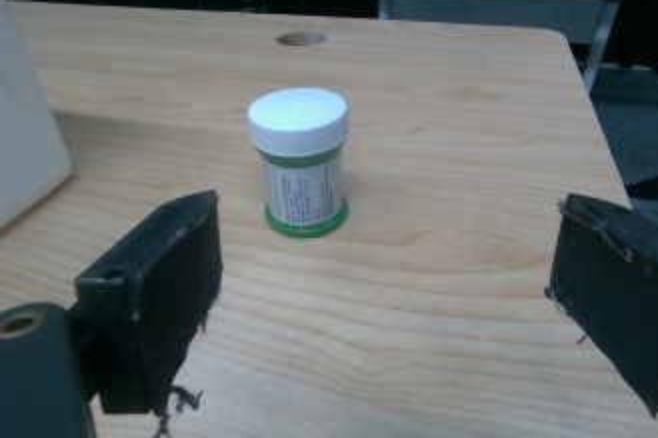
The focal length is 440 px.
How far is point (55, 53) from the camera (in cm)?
40.7
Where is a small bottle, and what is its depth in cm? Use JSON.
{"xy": [299, 115], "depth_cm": 16.8}
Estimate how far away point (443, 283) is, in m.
0.17
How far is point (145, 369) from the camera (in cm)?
6.7
